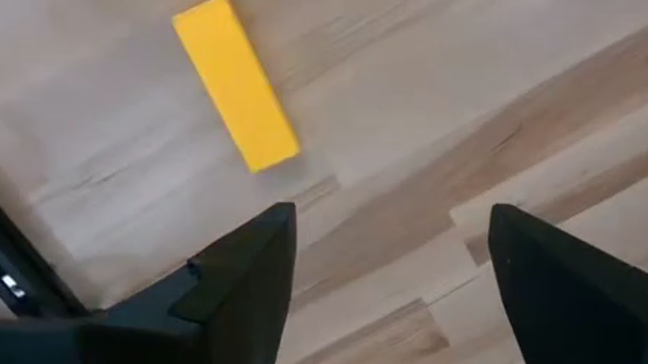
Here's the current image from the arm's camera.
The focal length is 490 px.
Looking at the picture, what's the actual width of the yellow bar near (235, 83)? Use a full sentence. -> The true width of the yellow bar near (235, 83) is 3.2cm.
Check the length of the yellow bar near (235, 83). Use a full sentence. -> Lengthwise, the yellow bar near (235, 83) comes in at around 9.0cm.
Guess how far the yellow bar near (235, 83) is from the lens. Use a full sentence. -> Measured from the camera, the yellow bar near (235, 83) is 24.9cm away.
